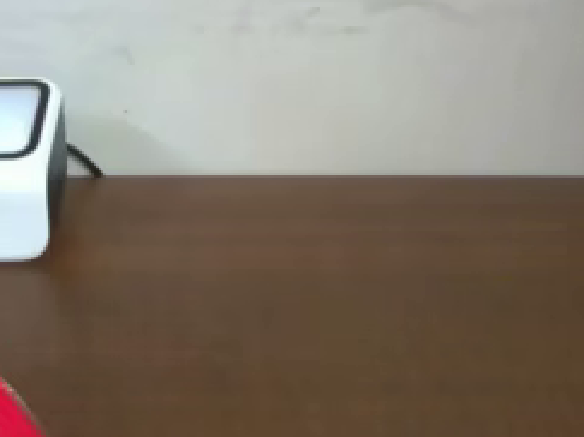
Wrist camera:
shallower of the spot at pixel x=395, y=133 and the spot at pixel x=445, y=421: the spot at pixel x=445, y=421
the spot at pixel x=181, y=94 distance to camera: 60.1 cm
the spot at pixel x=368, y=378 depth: 39.9 cm
